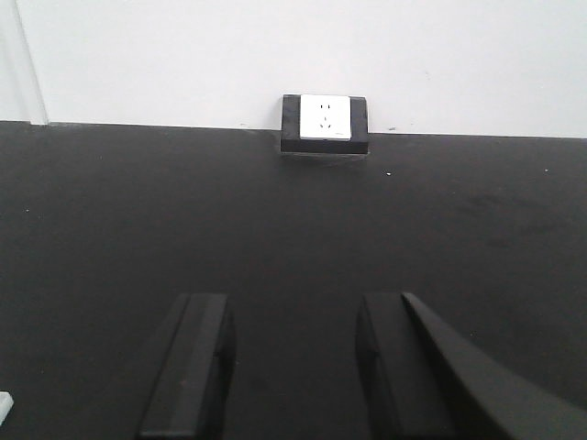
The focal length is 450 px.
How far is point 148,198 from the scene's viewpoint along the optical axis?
2.049 ft

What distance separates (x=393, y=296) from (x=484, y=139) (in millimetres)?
783

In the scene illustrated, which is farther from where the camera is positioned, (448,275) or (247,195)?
(247,195)

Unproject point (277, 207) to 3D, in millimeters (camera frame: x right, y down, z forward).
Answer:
(-21, 2, 616)

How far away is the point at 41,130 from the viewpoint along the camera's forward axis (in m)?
0.786

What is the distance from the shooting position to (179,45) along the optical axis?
0.744 meters

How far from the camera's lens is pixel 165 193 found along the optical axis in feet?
2.090

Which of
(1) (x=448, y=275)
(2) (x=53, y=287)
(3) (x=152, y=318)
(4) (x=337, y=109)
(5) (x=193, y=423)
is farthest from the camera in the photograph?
(4) (x=337, y=109)

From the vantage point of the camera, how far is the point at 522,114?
0.808 m

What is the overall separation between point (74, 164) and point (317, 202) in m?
0.376

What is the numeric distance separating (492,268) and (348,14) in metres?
0.443

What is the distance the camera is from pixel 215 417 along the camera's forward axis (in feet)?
0.290

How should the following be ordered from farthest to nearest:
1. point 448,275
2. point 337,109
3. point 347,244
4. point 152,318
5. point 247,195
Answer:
point 337,109, point 247,195, point 347,244, point 448,275, point 152,318

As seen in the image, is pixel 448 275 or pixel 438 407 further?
pixel 448 275

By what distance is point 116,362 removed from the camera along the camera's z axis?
0.406m

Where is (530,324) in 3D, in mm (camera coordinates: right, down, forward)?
(238, 118, 459)

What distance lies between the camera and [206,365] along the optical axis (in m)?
0.088

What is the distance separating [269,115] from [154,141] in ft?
0.666

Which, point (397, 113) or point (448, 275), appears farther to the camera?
point (397, 113)

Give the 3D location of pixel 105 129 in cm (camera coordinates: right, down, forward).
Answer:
(-32.9, -13.5, 79.7)

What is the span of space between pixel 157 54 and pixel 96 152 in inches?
7.45

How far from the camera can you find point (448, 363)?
8.2cm

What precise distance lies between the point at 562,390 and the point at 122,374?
16.91 inches
